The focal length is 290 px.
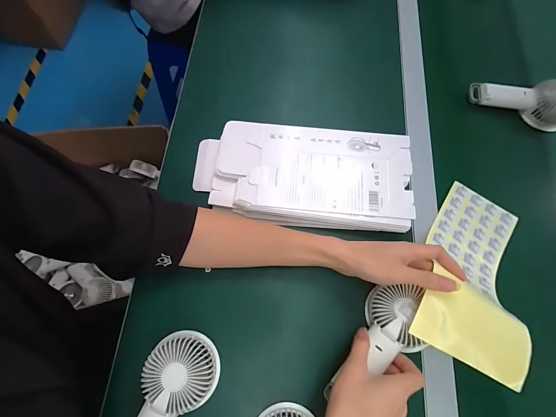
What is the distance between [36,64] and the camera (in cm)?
136.5

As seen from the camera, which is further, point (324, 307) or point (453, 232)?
point (453, 232)

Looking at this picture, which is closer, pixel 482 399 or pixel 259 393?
pixel 259 393

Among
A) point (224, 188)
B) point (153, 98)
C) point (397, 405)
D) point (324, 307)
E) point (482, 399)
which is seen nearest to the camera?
point (397, 405)

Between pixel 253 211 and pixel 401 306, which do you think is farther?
pixel 253 211

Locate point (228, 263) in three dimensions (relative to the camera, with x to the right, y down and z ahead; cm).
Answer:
(-6.7, 7.3, 38.5)

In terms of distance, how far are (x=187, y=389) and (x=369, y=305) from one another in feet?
0.802

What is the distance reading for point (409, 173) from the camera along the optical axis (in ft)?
1.424

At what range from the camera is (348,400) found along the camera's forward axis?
0.959ft

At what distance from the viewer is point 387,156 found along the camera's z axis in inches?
17.36

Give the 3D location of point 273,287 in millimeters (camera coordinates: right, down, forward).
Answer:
(-6, 112, 406)

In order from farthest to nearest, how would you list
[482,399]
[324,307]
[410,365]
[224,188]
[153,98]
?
1. [153,98]
2. [482,399]
3. [224,188]
4. [324,307]
5. [410,365]

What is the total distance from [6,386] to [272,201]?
0.310 metres

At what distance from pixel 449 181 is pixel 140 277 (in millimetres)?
498

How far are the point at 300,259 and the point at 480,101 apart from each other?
434 mm

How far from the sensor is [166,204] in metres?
0.353

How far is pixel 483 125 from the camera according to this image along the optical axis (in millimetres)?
529

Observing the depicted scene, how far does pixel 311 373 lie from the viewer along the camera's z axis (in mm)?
369

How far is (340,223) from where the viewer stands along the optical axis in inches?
16.59

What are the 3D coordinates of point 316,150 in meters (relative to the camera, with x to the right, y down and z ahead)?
(0.060, -0.090, 0.447)

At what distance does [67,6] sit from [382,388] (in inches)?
75.13

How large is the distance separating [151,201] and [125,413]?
10.39 inches

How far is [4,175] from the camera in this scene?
22.5 cm
